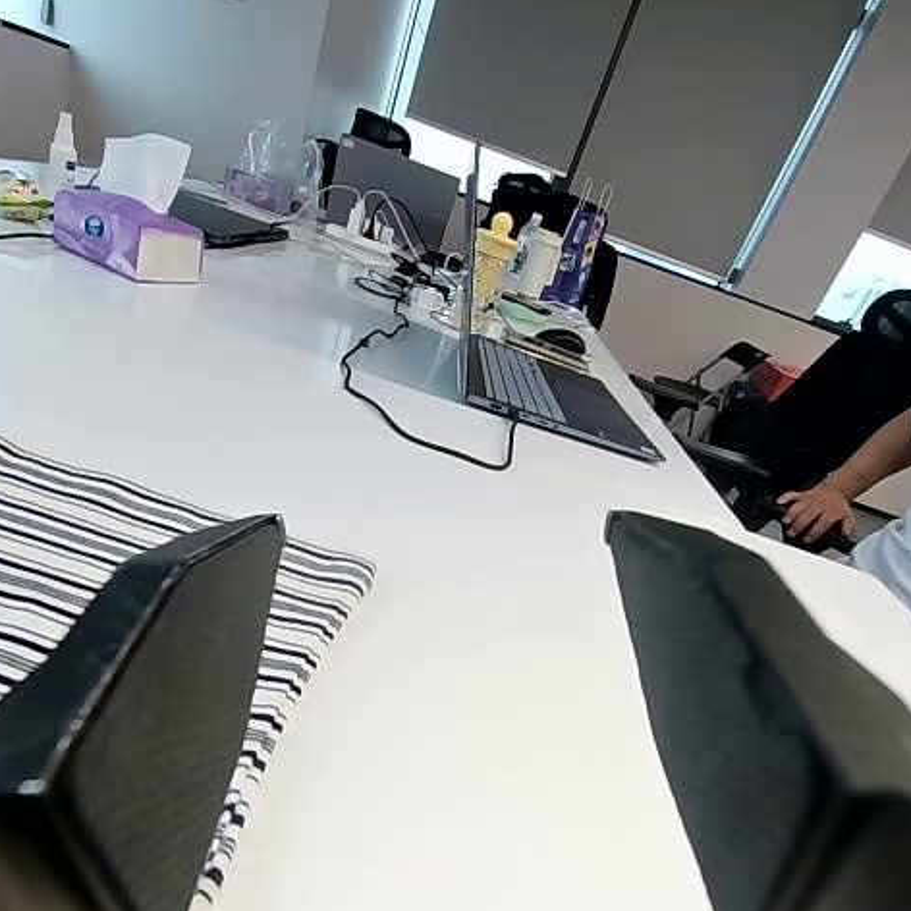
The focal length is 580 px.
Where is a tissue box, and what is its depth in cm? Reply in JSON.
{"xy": [114, 230], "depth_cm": 61.9}
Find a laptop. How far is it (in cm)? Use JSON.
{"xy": [522, 398], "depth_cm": 67.9}
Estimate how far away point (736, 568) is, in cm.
7.1
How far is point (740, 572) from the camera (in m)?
0.070
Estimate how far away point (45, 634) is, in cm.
22.7
